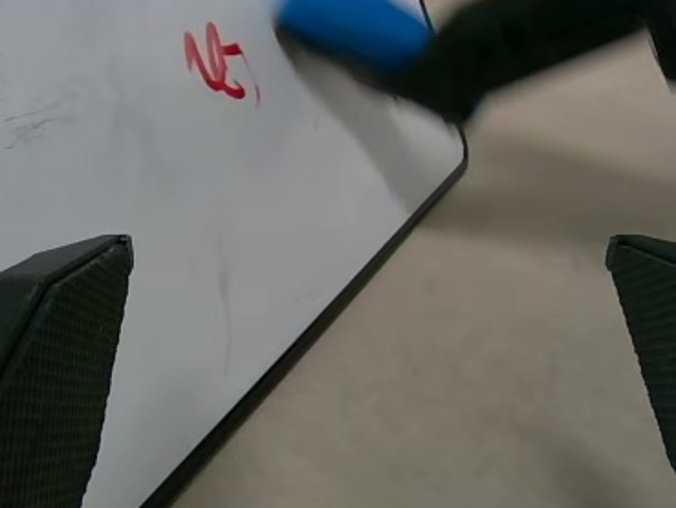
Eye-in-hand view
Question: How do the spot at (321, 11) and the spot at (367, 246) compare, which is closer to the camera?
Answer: Looks like the spot at (321, 11).

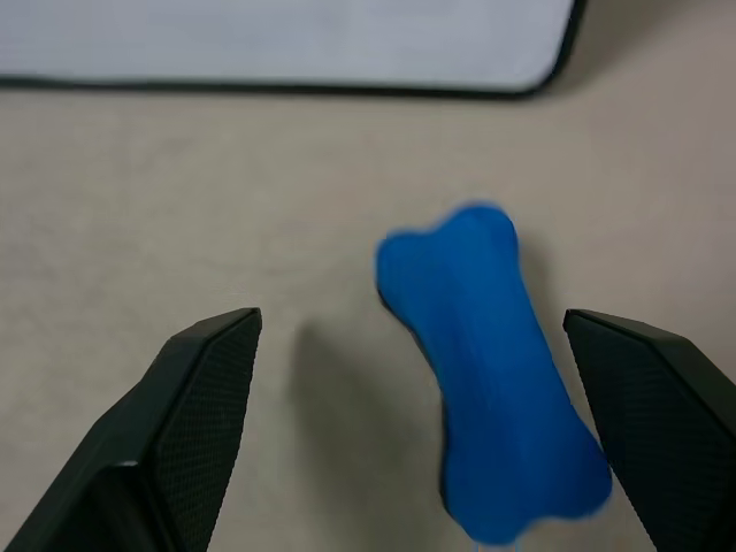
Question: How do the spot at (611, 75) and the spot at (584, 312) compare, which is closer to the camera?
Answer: Looks like the spot at (584, 312).

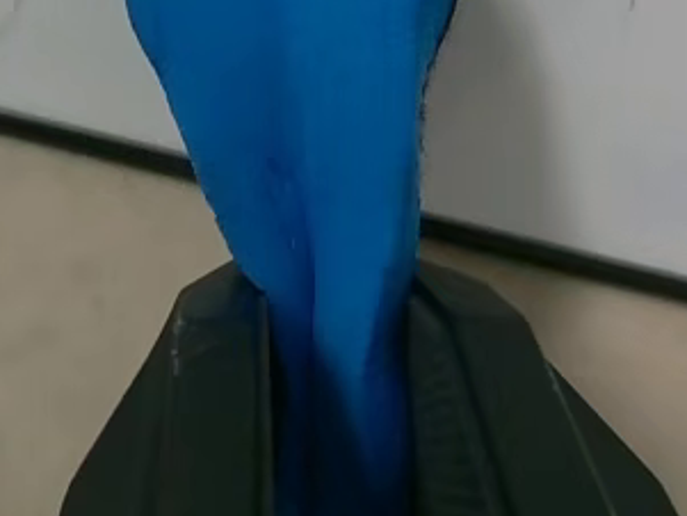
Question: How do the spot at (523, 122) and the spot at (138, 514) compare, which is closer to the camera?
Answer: Looks like the spot at (138, 514).

